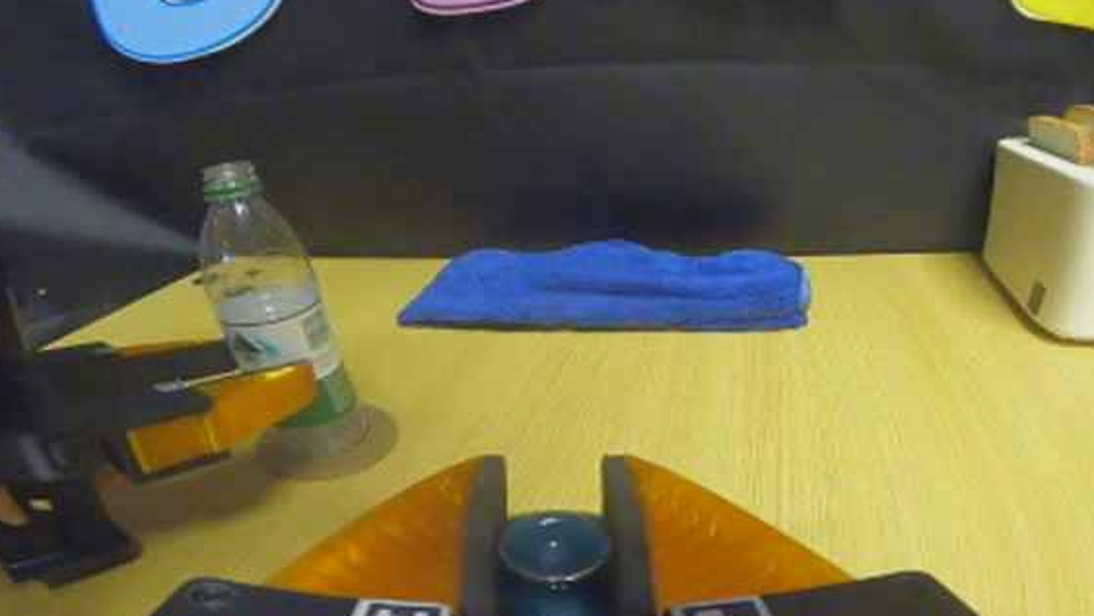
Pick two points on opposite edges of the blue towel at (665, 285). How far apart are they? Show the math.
Actual span ≈ 33.8 cm
Edge pixels: (430, 285), (809, 285)
Span in the image = 809 − 430 = 379 px
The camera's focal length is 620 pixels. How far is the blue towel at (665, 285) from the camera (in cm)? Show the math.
Distance from the camera = focal length × actual span ÷ span in the image = 620 × 33.8 ÷ 379 = 55.3 cm
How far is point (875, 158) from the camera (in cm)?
51.6
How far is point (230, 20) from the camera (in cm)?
54.0
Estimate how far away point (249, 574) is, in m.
0.26
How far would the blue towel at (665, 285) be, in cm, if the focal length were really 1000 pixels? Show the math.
Distance from the camera = focal length × actual span ÷ span in the image = 1000 × 33.8 ÷ 379 = 89.2 cm
